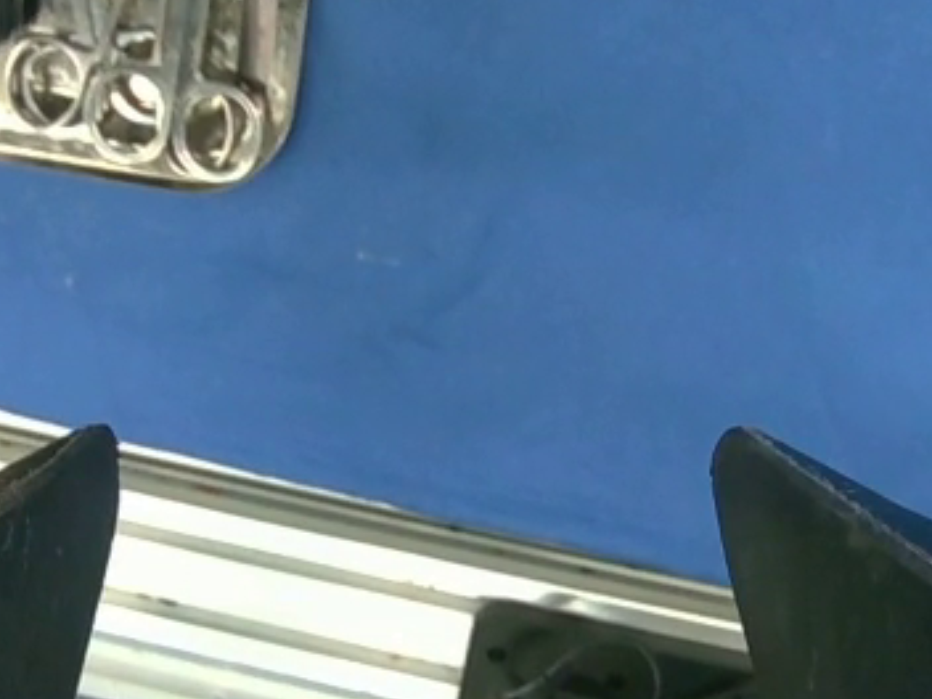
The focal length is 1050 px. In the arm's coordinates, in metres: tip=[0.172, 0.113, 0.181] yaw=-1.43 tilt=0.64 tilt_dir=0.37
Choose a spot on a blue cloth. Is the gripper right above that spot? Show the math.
Blue cloth: pixel (777, 17)
Going straight down, the gripper lands at: (513, 242)
Offset right in the image ≈ 0.070 m
Offset up in the image ≈ 0.065 m
Image right, in the arm's axes = (cos(yaw), sin(yaw)) = (cos(-1.43), sin(-1.43)) = (0.140, -0.990)
Image up, in the arm's axes = (-sin(yaw), cos(yaw)) = (0.990, 0.140)
Move = offset right × image right + offset up × image up = 0.070 × (0.140, -0.990) + 0.065 × (0.990, 0.140) = (0.074, -0.060) m
New position = tip + move = (0.172, 0.113) + (0.074, -0.060) = (0.246, 0.053) m
Length of the move = √(0.074² + (-0.060)²) = 0.095 m
Lined up (within 0.02 m)? 0.095 ≥ 0.02, so no
